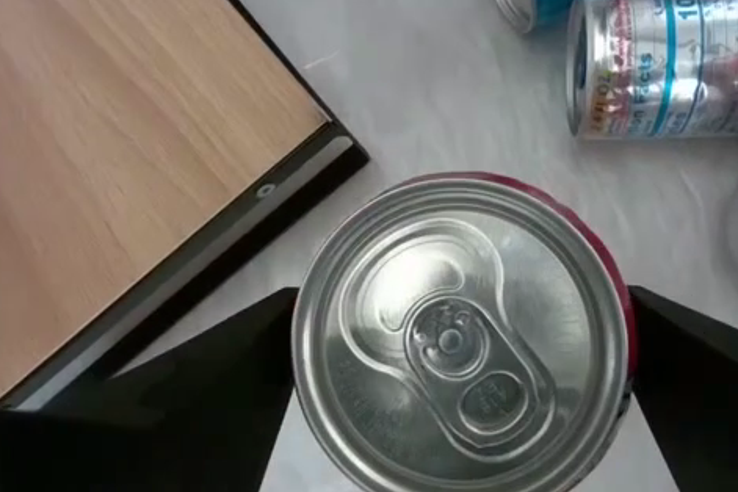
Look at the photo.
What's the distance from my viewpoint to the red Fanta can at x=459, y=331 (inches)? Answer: It's 3.3 inches away.
